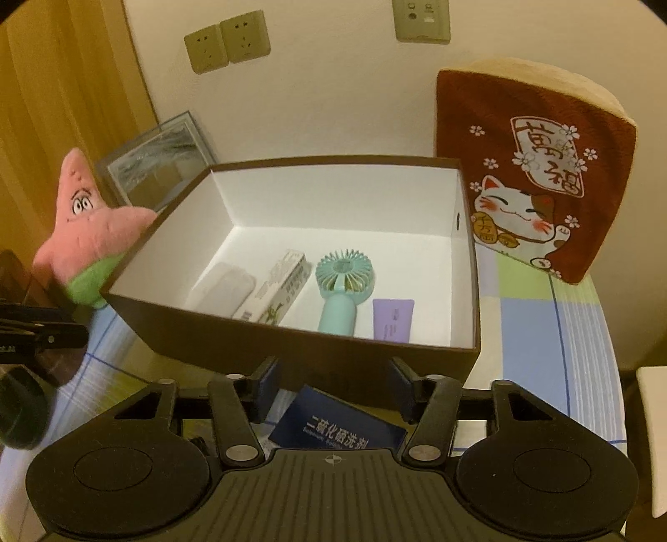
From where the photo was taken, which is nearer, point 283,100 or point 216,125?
point 283,100

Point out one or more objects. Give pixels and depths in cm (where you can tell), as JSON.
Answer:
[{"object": "brown box", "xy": [291, 350], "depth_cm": 20.8}, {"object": "teal hand fan", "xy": [342, 284], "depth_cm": 32.4}, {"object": "tablecloth", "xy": [542, 333], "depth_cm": 28.0}, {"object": "purple tube", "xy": [393, 319], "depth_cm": 31.7}, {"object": "clear case", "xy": [222, 289]}, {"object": "dark blue carton", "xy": [337, 425]}]

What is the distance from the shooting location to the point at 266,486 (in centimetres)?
4.7

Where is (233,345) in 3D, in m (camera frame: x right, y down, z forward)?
(-0.077, 0.045, 0.232)

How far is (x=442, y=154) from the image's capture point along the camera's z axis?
33.3 centimetres

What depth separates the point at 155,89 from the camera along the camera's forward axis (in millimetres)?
485

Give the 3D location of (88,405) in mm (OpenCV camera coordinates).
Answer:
(-319, 153, 294)

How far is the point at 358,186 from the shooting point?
37.1cm

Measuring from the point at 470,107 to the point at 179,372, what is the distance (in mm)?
435

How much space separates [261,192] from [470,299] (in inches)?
12.68

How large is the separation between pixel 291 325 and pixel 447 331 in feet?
0.547

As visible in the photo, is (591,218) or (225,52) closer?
(591,218)

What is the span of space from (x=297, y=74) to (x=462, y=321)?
470 mm

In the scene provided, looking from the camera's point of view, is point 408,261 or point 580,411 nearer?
point 580,411

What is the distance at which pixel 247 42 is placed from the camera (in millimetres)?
399

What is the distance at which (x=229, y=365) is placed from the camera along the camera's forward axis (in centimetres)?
27.6

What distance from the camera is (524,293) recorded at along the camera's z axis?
0.318 meters

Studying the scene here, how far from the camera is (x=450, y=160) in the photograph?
312 mm
